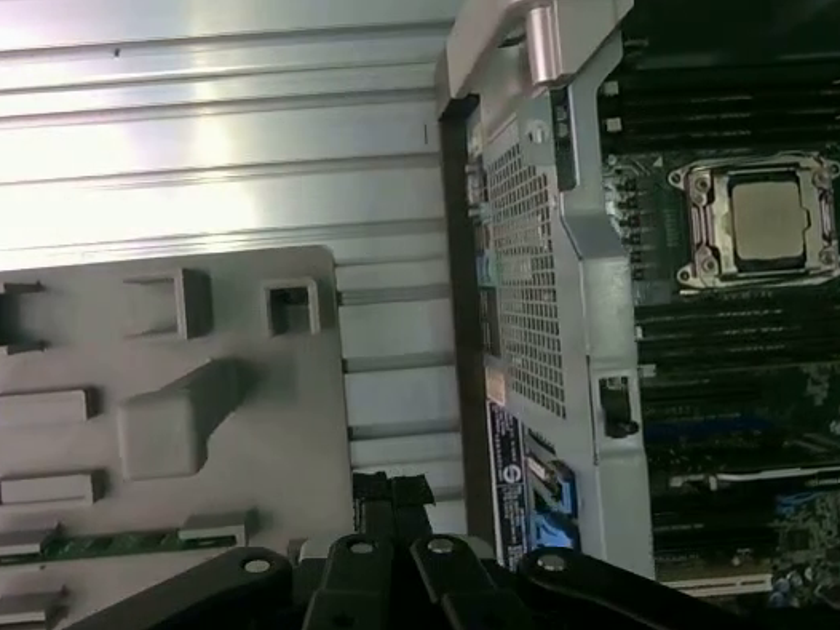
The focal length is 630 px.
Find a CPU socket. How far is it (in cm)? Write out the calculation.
Location: (762, 211)
Edges: (690, 228), (834, 215)
Apparent size = √((834 - 690)² + (228 - 215)²) = 145 px
Actual size ≈ 8.5 cm
Distance from the camera = focal length · actual size / apparent size = 630 · 8.5 / 145 = 36.9 cm
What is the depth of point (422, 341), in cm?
37.3
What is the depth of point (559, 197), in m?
0.223
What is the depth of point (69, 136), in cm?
37.3
